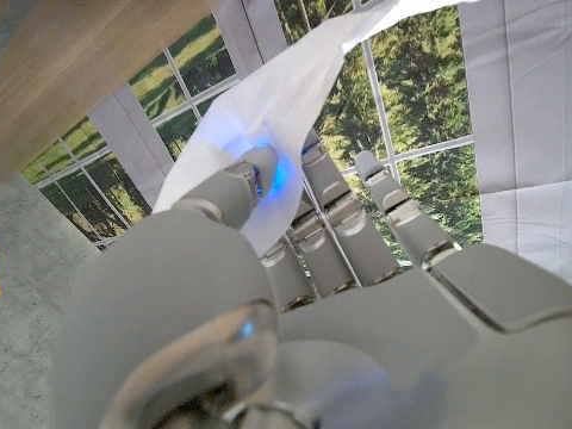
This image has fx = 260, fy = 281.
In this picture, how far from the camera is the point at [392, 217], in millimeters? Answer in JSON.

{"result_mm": 116}

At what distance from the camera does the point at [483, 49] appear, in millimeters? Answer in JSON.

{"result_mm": 327}

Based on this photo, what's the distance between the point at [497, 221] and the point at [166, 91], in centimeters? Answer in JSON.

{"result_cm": 63.4}

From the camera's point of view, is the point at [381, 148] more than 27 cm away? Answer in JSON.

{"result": true}

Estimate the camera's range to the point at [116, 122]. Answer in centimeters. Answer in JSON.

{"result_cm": 62.1}

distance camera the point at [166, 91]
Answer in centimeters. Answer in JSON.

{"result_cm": 54.0}

